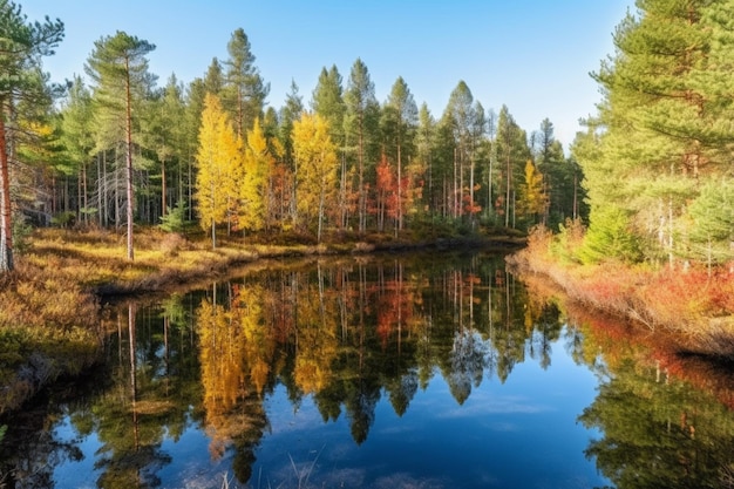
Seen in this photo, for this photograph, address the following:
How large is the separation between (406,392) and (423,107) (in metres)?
62.1

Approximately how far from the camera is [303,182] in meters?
47.9

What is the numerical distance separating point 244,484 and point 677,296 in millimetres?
14061

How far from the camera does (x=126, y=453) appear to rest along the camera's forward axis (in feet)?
27.0

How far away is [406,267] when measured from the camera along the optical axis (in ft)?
117

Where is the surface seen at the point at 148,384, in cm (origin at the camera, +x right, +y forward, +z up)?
(-554, 1157, -354)

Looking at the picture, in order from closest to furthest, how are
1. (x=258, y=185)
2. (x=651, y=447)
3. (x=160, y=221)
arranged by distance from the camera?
1. (x=651, y=447)
2. (x=258, y=185)
3. (x=160, y=221)

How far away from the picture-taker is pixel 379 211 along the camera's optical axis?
58656 millimetres

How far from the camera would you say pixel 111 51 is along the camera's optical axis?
2475 cm

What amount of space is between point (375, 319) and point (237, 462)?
1116cm

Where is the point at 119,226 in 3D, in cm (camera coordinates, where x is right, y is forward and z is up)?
(-2021, 3719, 143)

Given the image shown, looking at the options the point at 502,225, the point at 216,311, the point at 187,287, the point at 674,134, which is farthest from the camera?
the point at 502,225

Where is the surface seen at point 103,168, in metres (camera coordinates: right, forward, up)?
(-28.45, 49.31, 8.24)

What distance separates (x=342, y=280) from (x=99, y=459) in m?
20.9

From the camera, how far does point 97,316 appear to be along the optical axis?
17.1m

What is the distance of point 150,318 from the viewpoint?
1844cm

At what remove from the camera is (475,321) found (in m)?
18.8

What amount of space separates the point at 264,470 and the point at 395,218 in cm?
4736

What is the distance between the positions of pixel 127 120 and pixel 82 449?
76.4ft

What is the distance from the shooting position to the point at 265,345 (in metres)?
15.0

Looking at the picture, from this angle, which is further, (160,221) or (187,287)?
(160,221)

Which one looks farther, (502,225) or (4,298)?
(502,225)

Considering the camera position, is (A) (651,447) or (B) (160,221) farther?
(B) (160,221)
